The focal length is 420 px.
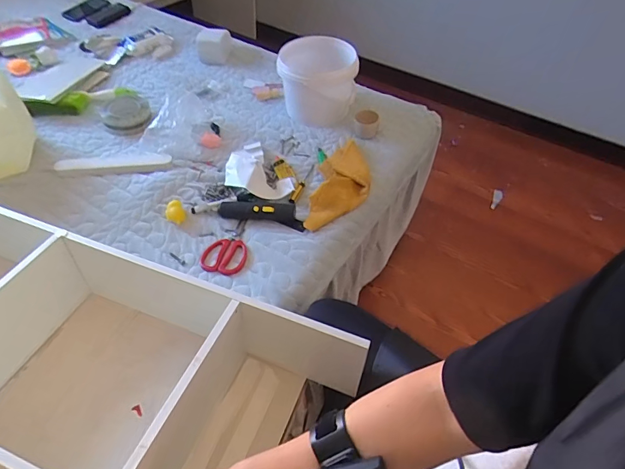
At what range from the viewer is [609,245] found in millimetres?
1536

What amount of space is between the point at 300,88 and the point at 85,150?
0.538 meters

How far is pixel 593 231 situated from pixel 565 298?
156.0cm

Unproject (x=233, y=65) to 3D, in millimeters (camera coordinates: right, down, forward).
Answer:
(-248, -527, 1320)

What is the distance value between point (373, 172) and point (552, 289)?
2.867 feet

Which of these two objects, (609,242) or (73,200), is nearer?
(73,200)

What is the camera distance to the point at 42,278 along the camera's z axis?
2.128ft

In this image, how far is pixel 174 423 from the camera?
60.6 cm

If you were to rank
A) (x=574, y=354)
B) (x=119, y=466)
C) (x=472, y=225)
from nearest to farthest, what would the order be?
(x=574, y=354)
(x=119, y=466)
(x=472, y=225)

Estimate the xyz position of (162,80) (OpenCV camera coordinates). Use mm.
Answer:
(-441, -452, 1241)

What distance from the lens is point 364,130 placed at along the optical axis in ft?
3.489

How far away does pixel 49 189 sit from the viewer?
900 millimetres

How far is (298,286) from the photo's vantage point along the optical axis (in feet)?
2.558

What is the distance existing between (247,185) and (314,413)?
474mm

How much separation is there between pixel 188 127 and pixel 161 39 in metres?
0.516

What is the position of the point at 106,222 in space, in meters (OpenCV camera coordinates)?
(-0.422, -0.025, 0.865)

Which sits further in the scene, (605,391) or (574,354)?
(574,354)

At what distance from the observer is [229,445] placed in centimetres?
61.5

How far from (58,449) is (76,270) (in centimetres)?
26.3

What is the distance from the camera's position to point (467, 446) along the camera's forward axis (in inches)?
13.49

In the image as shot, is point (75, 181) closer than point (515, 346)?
No

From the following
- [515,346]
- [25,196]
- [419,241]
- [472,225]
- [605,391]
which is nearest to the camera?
[605,391]

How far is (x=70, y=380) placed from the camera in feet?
2.072
